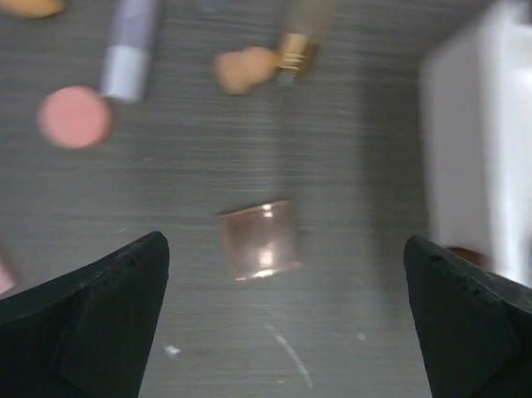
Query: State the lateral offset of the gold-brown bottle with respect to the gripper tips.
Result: Around 1.2 cm to the right.
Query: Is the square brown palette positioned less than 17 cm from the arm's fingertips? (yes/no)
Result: no
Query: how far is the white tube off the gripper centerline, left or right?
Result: Around 14.2 cm to the left.
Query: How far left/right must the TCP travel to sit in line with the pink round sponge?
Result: Roughly 19.4 cm to the left for the pink round sponge.
